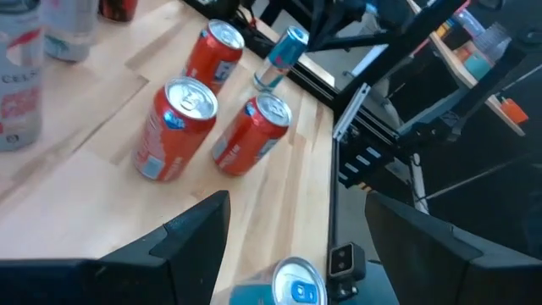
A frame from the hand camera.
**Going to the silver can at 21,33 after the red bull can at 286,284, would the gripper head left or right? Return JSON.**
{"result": "left"}

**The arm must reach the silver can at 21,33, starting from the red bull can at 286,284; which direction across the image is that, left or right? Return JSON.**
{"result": "left"}

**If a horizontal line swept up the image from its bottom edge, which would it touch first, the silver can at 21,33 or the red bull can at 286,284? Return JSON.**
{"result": "the red bull can"}

